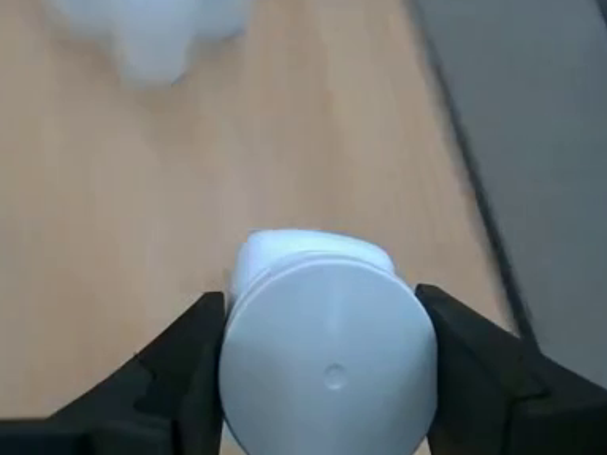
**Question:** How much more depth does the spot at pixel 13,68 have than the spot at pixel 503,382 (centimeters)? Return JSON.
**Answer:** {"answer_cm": 29.5}

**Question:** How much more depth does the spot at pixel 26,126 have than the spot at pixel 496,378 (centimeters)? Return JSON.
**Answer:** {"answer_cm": 28.2}

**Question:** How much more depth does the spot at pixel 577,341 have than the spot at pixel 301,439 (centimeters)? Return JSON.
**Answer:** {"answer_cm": 105.5}

